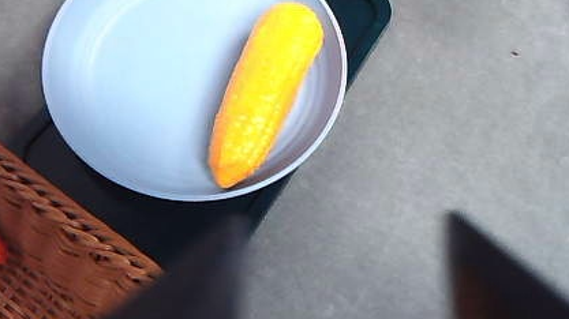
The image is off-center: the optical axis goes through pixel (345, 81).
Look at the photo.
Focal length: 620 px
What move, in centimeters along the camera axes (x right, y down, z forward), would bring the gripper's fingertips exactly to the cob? -5.6, -2.3, 30.1
